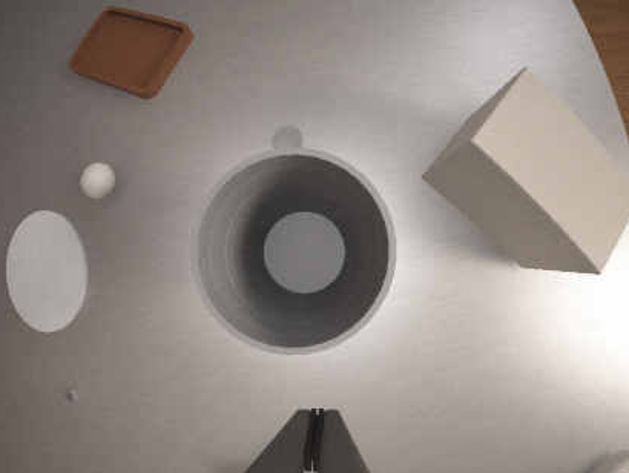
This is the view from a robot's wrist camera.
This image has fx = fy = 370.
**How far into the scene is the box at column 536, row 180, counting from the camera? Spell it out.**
fifteen centimetres

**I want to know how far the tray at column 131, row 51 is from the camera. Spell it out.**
twenty-four centimetres

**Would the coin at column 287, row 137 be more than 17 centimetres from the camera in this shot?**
yes

